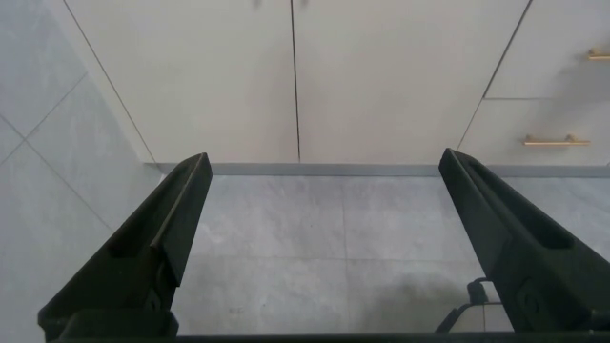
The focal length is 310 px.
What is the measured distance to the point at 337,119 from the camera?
29.64 inches

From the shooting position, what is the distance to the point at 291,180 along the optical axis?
100.1 cm

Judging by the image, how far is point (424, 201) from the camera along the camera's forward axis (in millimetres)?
936

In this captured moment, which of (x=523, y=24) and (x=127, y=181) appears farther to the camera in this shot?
(x=127, y=181)

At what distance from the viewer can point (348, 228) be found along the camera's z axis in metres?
0.887

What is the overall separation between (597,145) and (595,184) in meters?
0.220

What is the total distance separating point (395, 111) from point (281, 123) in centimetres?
27.6

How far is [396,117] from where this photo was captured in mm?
746

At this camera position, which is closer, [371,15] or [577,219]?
[371,15]

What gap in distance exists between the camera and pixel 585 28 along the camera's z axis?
57.5 cm

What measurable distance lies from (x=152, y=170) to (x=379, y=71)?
71.6 cm

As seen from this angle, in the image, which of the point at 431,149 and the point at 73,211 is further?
the point at 431,149

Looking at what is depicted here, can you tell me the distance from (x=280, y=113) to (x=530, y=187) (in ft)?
2.693

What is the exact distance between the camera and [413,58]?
0.626m

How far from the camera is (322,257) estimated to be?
0.831 metres

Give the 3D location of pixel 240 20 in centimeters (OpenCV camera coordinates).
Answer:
(-12.1, -29.0, 57.1)

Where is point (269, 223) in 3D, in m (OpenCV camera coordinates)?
(-0.105, 0.141, 0.900)

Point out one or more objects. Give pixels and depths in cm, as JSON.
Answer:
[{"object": "grey tiled floor", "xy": [315, 249], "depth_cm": 84.8}]
